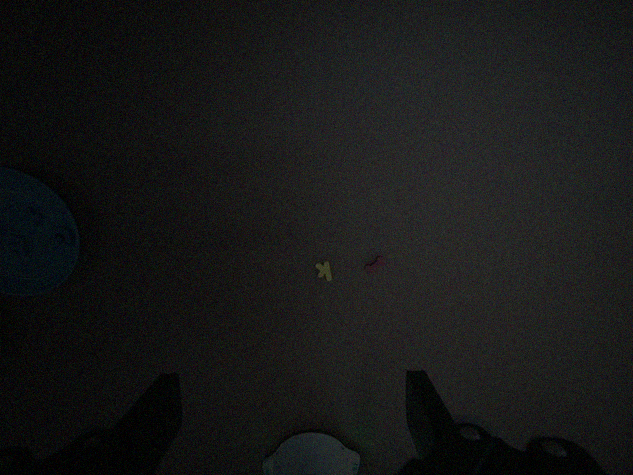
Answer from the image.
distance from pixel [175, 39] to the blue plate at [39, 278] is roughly 0.413m
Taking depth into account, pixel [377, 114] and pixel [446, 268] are 0.270m apart.
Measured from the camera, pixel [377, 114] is 0.540m away.
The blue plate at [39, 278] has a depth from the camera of 0.585m.
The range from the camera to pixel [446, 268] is 0.623m.
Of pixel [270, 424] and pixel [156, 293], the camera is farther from pixel [270, 424].
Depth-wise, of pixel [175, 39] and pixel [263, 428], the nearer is pixel [175, 39].
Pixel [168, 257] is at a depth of 0.598m.
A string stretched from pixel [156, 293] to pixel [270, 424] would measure 0.326m.
